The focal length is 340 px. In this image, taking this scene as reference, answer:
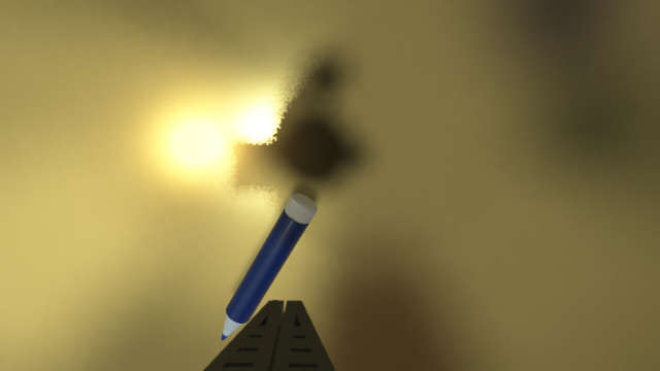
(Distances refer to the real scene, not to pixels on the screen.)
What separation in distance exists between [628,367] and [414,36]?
0.767 ft

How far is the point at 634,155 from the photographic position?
165mm

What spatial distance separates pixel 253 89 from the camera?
15.4 centimetres

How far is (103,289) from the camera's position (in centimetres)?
18.4

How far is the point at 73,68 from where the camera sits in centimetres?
15.0

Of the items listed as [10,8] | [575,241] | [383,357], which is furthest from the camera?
[383,357]

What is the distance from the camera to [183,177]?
16.6 centimetres

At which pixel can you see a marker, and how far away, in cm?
(269,261), 16.4 cm

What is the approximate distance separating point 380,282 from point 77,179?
0.16 m

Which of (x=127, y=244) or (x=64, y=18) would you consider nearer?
(x=64, y=18)

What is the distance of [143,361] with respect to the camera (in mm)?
199

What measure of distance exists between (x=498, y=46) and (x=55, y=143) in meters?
0.21

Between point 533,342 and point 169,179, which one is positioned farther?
point 533,342

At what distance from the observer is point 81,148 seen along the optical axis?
161mm

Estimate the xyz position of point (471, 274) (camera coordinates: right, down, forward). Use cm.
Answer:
(7.7, 4.8, 18.4)

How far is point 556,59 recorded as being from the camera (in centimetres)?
15.1

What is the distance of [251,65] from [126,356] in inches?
7.11

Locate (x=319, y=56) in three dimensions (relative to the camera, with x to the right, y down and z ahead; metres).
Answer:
(-0.005, -0.057, 0.150)
